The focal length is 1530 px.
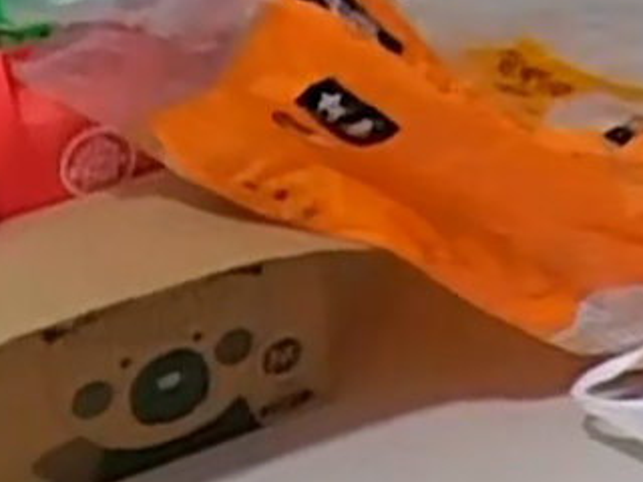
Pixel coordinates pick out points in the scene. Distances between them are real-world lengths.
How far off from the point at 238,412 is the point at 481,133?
1.047ft

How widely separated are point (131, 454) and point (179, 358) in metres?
0.083

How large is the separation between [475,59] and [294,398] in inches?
11.07

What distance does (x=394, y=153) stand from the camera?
0.884 metres

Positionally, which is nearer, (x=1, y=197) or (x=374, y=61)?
(x=374, y=61)

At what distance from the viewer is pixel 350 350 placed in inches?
46.47

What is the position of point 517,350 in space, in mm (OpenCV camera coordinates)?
(150, 84, 1195)

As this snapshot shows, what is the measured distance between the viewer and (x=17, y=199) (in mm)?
967

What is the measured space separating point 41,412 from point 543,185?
1.221ft

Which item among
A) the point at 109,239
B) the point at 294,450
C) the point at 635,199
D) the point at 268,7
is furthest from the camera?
the point at 294,450

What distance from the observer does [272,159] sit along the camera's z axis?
0.858 m

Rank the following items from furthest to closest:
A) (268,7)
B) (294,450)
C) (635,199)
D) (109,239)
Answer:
(294,450) → (635,199) → (109,239) → (268,7)

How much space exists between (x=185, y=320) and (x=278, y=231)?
185mm

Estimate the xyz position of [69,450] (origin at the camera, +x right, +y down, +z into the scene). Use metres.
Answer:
(-0.175, 0.146, 1.059)

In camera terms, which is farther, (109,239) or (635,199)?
(635,199)

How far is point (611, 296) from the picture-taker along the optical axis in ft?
3.412

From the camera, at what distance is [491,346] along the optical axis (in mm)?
1182

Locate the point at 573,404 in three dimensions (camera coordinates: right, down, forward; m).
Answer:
(0.173, 0.113, 1.077)

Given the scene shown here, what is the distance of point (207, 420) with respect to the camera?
3.572ft

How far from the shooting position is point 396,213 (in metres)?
0.924

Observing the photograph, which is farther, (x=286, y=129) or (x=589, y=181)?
(x=589, y=181)

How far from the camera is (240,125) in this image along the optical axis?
83.0 cm

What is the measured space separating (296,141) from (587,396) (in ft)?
1.074
